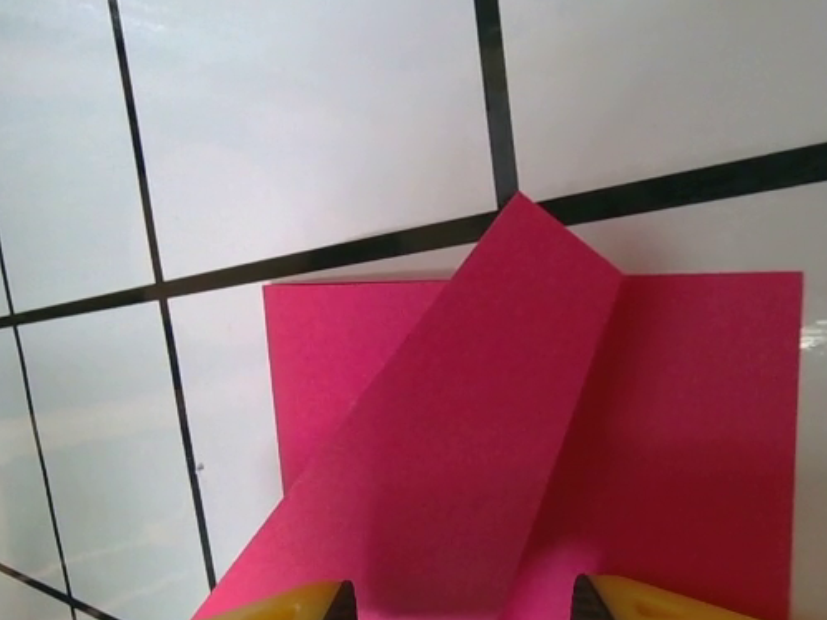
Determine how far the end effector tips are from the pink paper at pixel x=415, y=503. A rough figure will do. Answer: 0.02 m
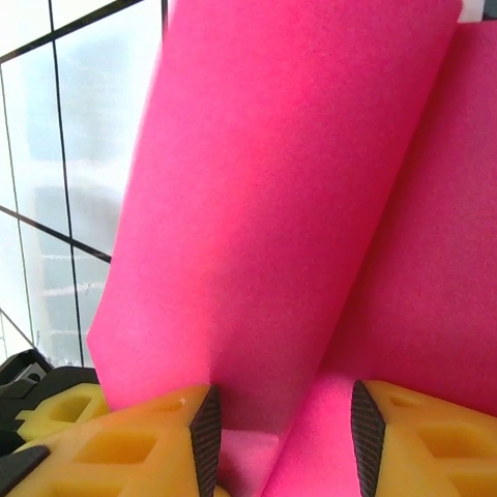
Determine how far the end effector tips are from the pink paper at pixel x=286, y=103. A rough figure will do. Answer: 0.06 m
